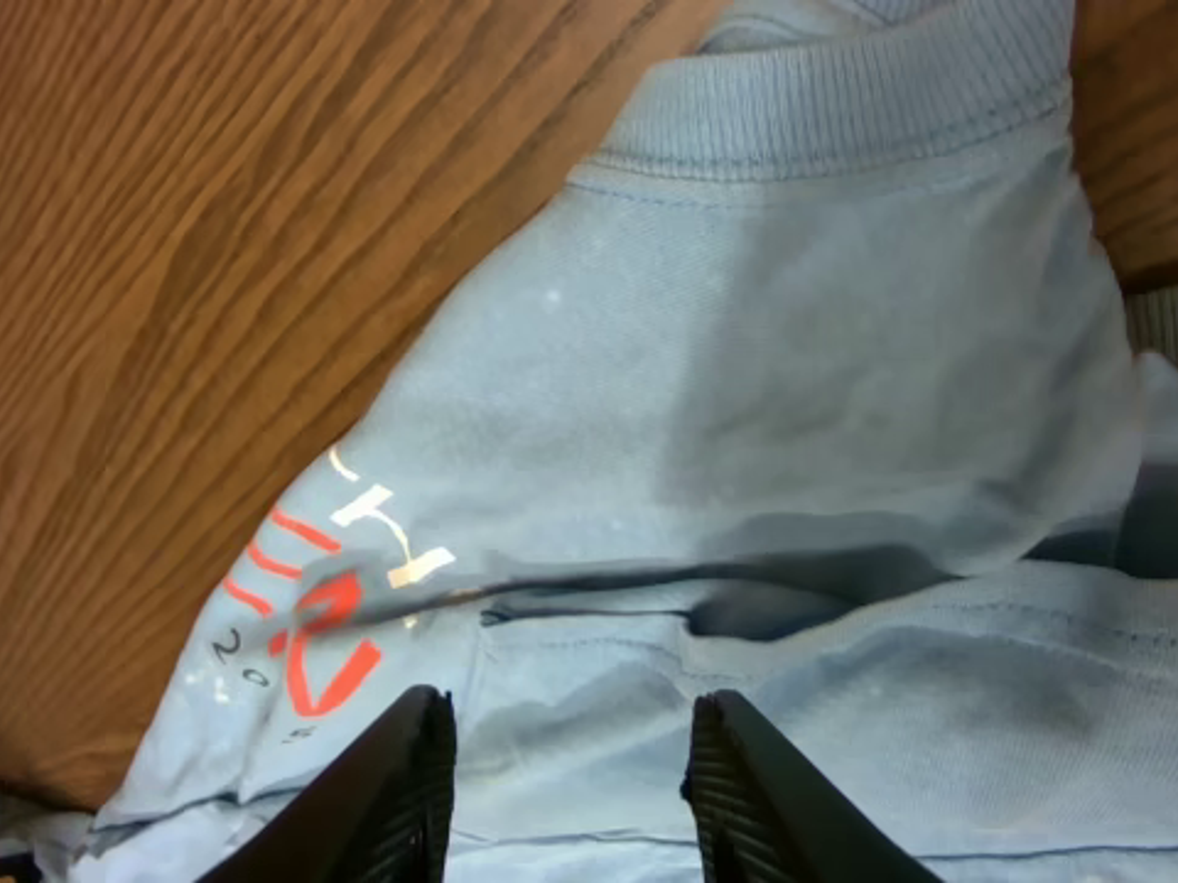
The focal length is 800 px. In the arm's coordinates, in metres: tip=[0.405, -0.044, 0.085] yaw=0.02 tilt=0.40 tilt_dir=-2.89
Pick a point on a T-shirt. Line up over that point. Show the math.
T-shirt: pixel (776, 454)
Where the gripper would land: (721, 433)
Offset right in the picture ≈ 0.011 m
Offset up in the picture ≈ -0.003 m
Picture right, in the arm's axes = (cos(yaw), sin(yaw)) = (cos(0.02), sin(0.02)) = (1.000, 0.020)
Picture up, in the arm's axes = (-sin(yaw), cos(yaw)) = (-0.020, 1.000)
Move = offset right * picture right + offset up * picture up = 0.011 * (1.000, 0.020) + (-0.003) * (-0.020, 1.000) = (0.011, -0.003) m
New position = tip + move = (0.405, -0.044) + (0.011, -0.003) = (0.416, -0.047) m
Distance to move = sqrt(0.011^2 + (-0.003)^2) = 0.011 m
Lined up already (within 0.02 m)? 0.011 < 0.02, so yes
